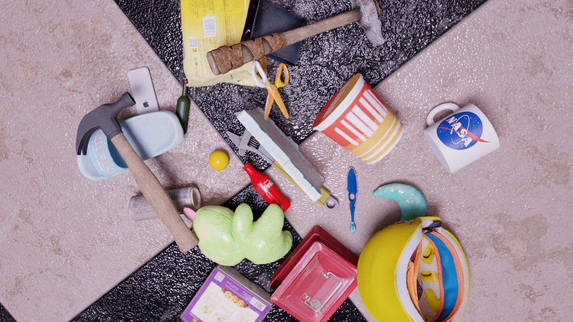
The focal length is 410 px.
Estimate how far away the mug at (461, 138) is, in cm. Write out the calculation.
Edge pixels: (442, 103), (474, 161)
Real size ≈ 11.7 cm
Size in the image = √((474 − 442)² + (161 − 103)²) = 66 px
Depth = focal length × real size ÷ size in the image = 410 × 11.7 ÷ 66 = 72.7 cm
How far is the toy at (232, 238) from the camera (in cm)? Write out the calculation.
Edge pixels: (196, 237), (290, 232)
Real size ≈ 18.0 cm
Size in the image = √((290 − 196)² + (237 − 232)²) = 94 px
Depth = focal length × real size ÷ size in the image = 410 × 18.0 ÷ 94 = 78.5 cm
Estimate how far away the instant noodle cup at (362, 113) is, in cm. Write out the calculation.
Edge pixels: (332, 96), (392, 149)
Real size ≈ 14.3 cm
Size in the image = √((392 − 332)² + (149 − 96)²) = 80 px
Depth = focal length × real size ÷ size in the image = 410 × 14.3 ÷ 80 = 73.3 cm
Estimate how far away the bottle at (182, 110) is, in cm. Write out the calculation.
Edge pixels: (186, 80), (184, 133)
Real size ≈ 10.5 cm
Size in the image = √((186 − 184)² + (133 − 80)²) = 53 px
Depth = focal length × real size ÷ size in the image = 410 × 10.5 ÷ 53 = 81.2 cm
